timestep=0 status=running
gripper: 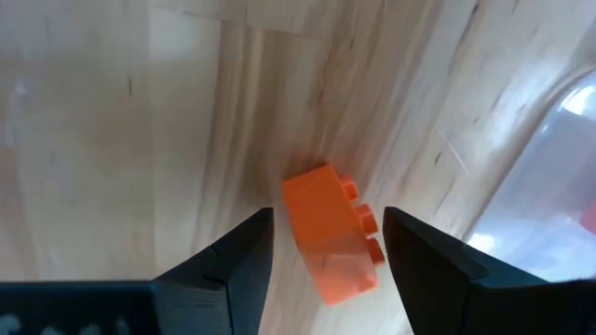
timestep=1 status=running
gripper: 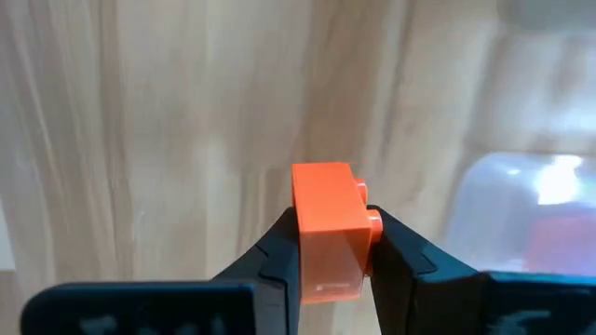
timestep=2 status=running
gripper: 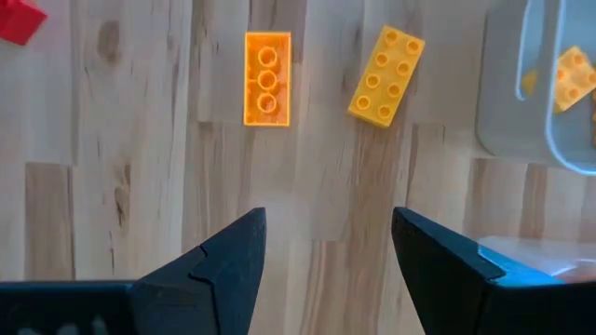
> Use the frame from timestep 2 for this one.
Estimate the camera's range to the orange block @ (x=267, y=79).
I'd estimate 21.4 cm.
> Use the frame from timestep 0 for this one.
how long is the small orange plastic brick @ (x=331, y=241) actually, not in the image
Estimated 4.3 cm.
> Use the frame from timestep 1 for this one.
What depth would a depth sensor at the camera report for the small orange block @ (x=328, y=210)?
Its depth is about 8.7 cm.
